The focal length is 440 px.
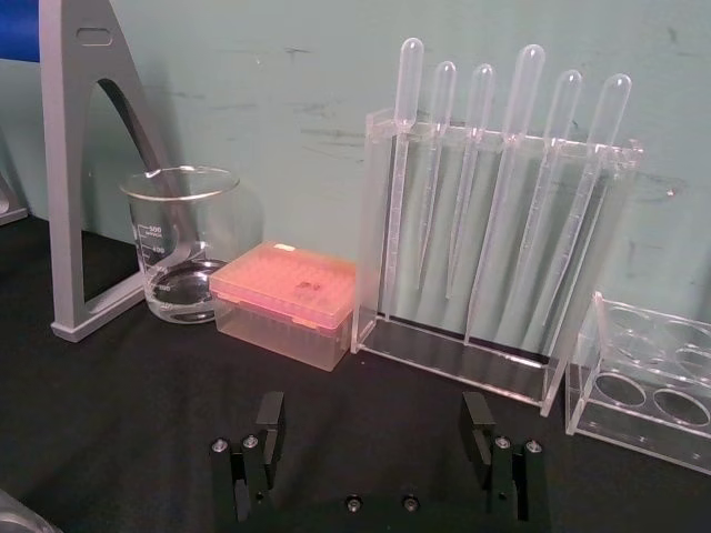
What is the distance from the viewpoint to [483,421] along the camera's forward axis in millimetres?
147

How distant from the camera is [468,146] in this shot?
291 mm

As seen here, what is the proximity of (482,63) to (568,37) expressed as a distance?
5.3 cm

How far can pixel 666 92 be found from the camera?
0.868 feet

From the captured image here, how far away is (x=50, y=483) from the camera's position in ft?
0.813

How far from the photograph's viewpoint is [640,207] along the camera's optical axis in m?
0.297

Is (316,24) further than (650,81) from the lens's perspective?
Yes

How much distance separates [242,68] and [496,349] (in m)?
0.322

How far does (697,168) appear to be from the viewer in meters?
0.275

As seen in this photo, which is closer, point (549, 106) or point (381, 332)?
point (549, 106)

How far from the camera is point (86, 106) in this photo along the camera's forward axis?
12.51 inches

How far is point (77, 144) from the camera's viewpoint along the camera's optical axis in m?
0.319

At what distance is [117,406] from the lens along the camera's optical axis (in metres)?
0.298

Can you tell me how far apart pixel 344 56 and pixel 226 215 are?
6.17 inches

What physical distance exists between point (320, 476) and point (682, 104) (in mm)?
314

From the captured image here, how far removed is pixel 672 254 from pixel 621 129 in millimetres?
97

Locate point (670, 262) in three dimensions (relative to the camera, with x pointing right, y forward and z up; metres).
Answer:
(0.223, 0.305, 0.003)

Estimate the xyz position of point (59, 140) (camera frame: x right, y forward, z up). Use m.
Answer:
(-0.210, 0.310, 0.091)

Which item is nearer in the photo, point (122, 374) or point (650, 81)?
point (650, 81)

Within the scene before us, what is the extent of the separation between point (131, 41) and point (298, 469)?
398mm

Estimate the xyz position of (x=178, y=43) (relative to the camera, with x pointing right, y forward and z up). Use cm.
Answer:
(-15.4, 38.4, 19.8)
